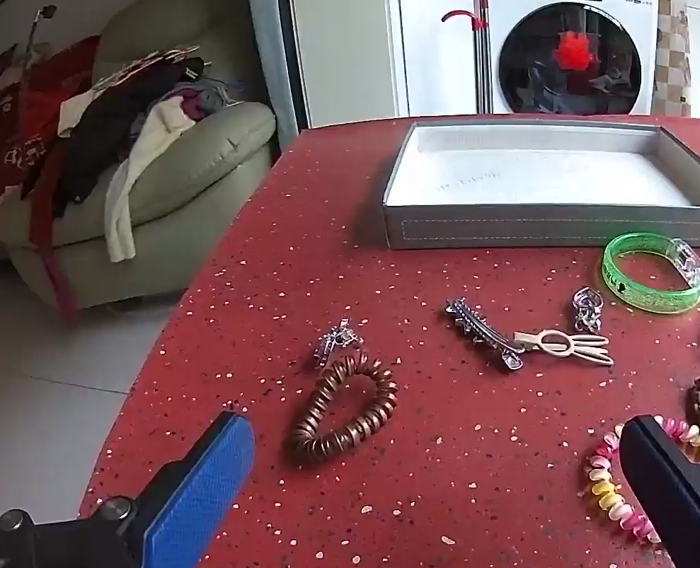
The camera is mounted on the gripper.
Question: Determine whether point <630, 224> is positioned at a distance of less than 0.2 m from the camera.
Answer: No.

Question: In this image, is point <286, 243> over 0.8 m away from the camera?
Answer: No.

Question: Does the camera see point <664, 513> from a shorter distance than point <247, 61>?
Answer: Yes.

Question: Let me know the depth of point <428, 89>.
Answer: I'd estimate 1.368 m.

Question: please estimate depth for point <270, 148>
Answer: It's about 1.251 m away.

